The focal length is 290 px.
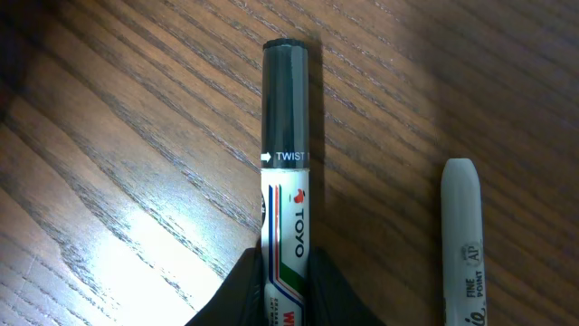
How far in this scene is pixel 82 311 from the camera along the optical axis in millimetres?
103

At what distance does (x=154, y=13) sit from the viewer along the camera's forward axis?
102mm

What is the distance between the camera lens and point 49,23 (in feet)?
0.339

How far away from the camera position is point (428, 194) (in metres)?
0.098

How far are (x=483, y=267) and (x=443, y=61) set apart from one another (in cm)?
6.8

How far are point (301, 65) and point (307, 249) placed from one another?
0.176ft

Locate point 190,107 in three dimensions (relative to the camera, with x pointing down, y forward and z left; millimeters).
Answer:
(-19, 101, 33)

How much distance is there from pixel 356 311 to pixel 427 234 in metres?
0.052

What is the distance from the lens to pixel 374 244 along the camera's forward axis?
3.90 inches

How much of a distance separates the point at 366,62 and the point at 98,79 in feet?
0.308

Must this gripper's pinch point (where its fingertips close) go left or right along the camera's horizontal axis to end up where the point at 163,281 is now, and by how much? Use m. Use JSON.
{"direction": "left", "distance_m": 0.043}

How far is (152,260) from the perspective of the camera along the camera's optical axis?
0.334 feet

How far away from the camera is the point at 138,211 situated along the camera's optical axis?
102mm

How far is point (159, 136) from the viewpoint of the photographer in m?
0.102

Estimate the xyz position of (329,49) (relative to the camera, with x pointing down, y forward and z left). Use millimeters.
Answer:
(-38, 99, -15)

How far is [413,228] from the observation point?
9.8cm

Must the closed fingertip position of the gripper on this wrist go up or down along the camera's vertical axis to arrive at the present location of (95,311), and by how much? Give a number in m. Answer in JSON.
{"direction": "down", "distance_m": 0.018}

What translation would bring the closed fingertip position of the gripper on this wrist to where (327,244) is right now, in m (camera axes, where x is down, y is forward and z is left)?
(-0.007, 0.005, -0.014)

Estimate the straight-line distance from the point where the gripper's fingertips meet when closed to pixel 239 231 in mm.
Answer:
20

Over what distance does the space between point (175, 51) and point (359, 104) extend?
6.6 centimetres

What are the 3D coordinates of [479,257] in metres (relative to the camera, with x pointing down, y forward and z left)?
(0.030, 0.090, -0.060)

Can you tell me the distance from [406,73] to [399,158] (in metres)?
0.028
